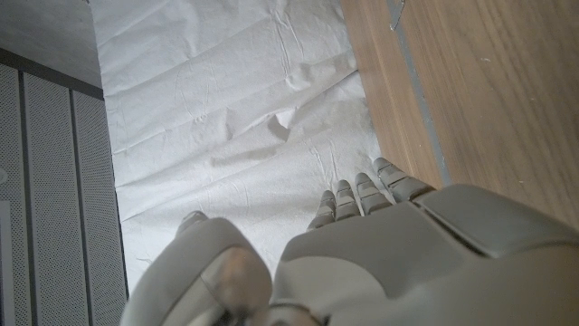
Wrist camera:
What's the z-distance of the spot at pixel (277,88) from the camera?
23.6 in
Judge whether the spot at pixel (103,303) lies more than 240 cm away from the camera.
no
